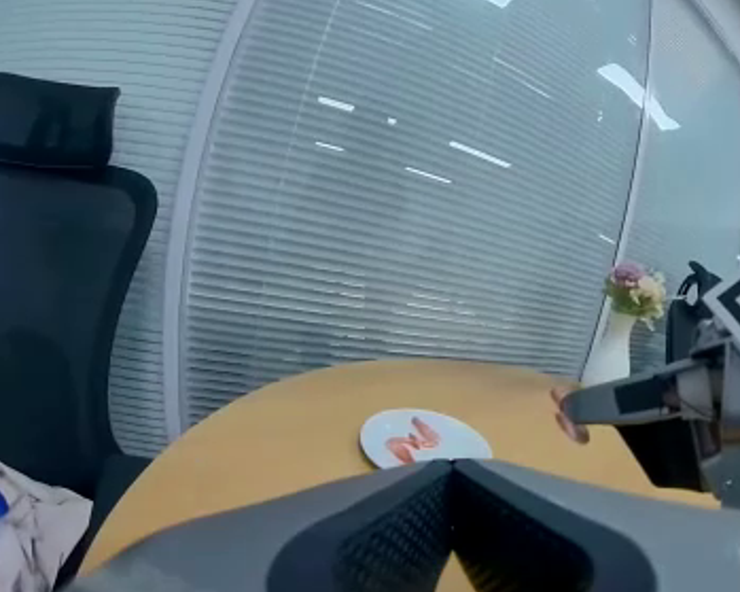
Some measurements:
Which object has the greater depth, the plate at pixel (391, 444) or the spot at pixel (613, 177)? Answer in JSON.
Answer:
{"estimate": "spot at pixel (613, 177)"}
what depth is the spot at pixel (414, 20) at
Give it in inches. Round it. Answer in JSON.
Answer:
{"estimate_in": 22}
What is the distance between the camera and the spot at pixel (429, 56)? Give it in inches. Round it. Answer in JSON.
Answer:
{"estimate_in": 23}
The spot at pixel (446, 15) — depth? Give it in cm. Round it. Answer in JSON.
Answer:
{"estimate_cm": 57}
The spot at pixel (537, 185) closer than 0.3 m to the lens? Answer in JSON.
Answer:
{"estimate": false}
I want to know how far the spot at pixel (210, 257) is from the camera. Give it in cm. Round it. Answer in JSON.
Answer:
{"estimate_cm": 62}
